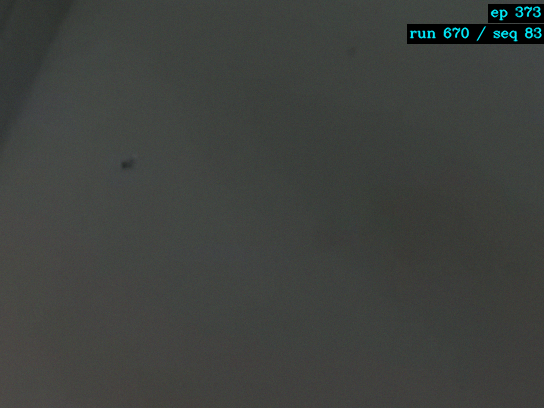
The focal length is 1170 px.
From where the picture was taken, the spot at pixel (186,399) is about 0.295 meters away.
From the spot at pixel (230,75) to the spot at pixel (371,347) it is 0.075 meters.
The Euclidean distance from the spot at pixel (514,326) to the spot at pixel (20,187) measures 0.137 meters.
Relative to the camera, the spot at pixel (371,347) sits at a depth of 0.273 meters.
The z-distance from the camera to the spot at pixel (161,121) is 0.297 meters.
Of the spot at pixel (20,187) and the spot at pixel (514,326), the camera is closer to the spot at pixel (514,326).
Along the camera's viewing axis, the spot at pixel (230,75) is 0.288 meters out.
